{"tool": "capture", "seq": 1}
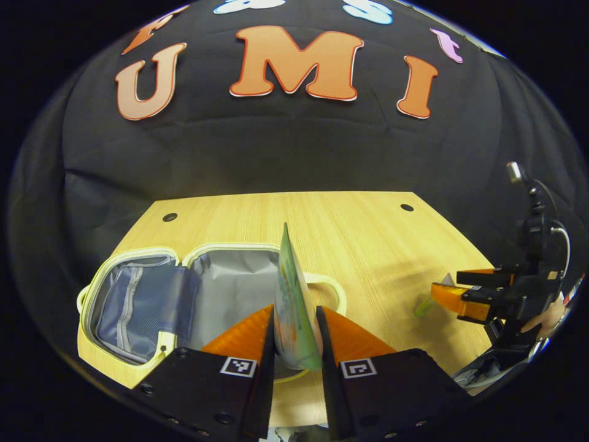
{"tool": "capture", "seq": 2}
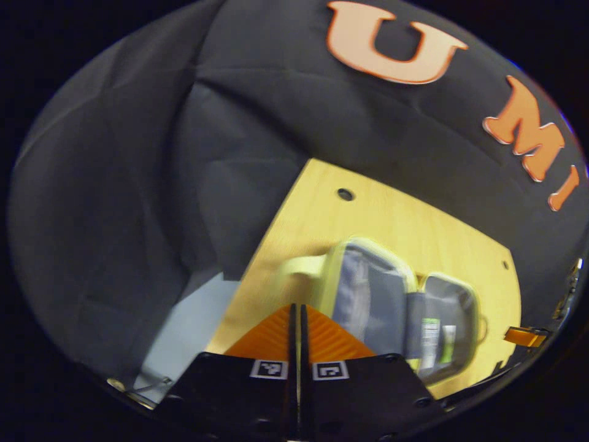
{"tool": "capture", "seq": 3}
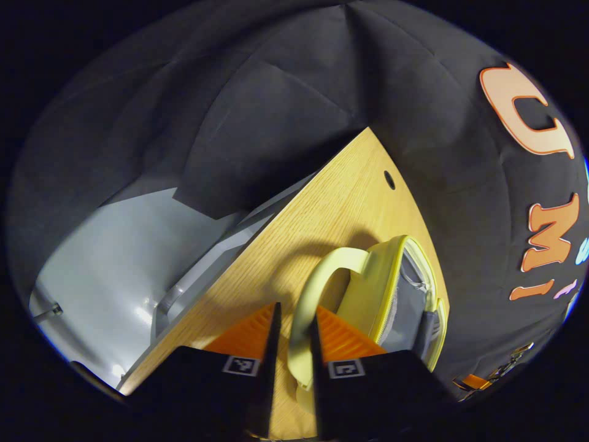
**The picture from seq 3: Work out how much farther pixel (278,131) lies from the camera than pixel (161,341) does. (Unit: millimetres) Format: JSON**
{"estimate_mm": 471}

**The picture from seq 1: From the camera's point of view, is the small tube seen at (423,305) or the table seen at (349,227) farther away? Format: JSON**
{"estimate": "table"}

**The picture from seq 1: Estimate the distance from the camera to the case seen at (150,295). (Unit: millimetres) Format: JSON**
{"estimate_mm": 282}

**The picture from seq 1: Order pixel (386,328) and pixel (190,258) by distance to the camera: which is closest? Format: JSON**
{"estimate": "pixel (386,328)"}

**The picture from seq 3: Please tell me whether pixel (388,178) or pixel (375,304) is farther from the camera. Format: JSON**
{"estimate": "pixel (388,178)"}

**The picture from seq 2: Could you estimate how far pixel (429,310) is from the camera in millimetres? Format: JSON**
{"estimate_mm": 331}

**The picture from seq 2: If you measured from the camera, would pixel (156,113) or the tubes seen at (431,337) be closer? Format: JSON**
{"estimate": "tubes seen at (431,337)"}

